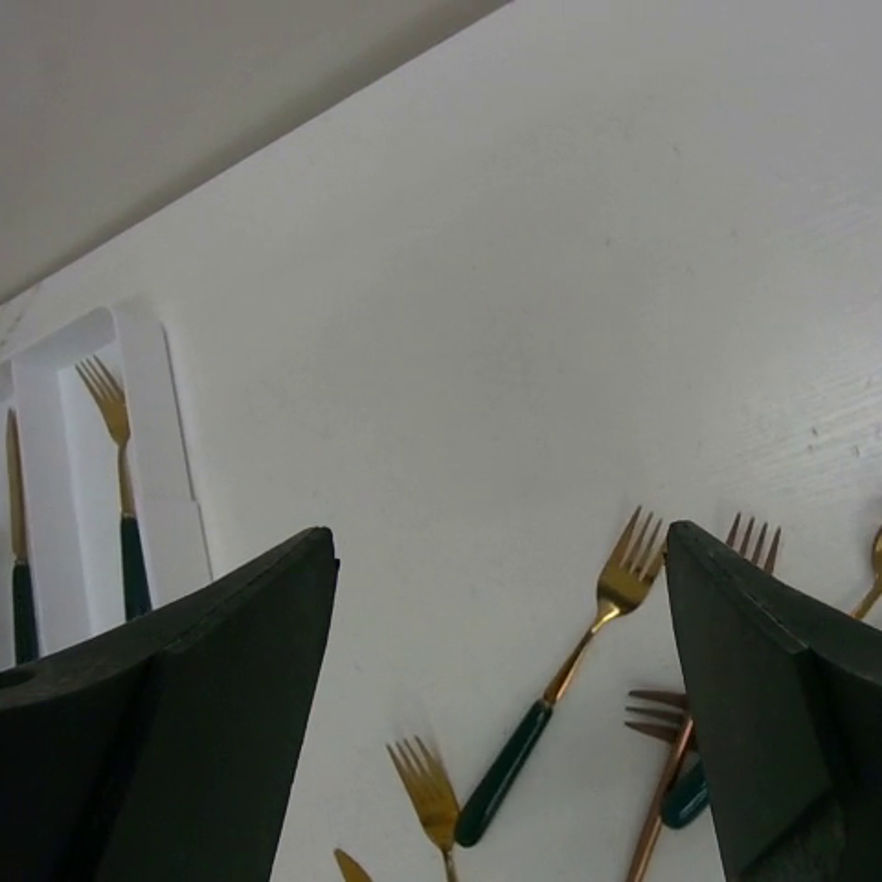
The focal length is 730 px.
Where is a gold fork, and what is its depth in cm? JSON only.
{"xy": [634, 565], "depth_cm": 34.3}
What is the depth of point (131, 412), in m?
0.430
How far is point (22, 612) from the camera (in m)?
0.481
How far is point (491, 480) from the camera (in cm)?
37.7
